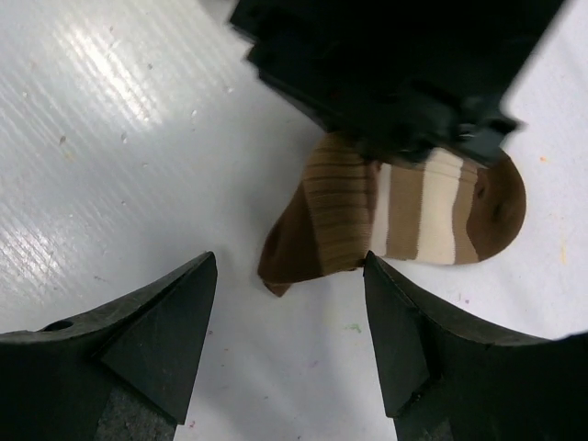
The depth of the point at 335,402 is 193 millimetres.
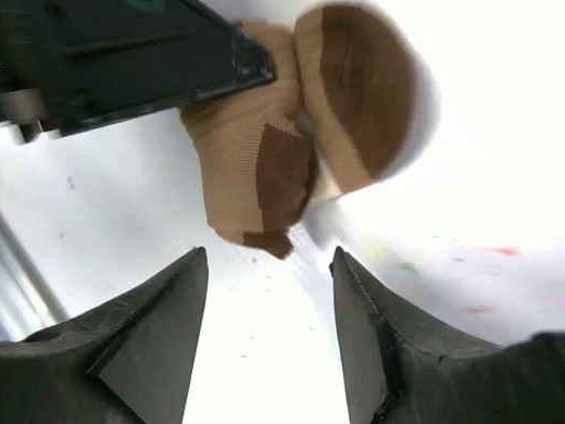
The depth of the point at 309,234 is 205 millimetres.
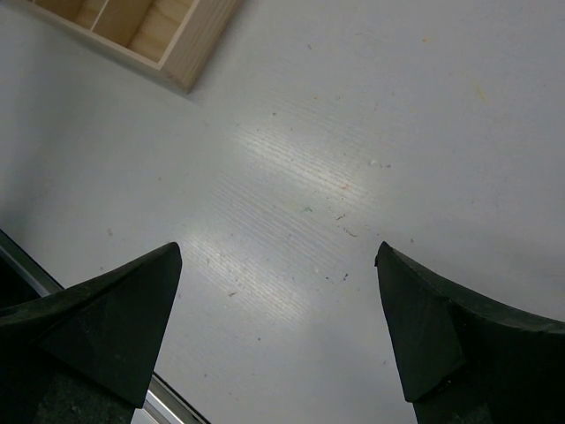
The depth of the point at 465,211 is 277 millimetres.
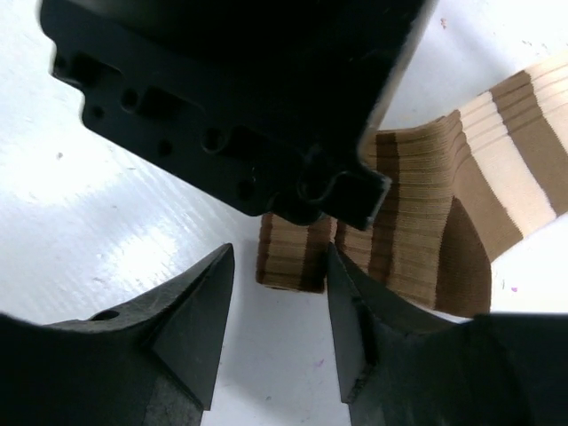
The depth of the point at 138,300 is 88 millimetres.
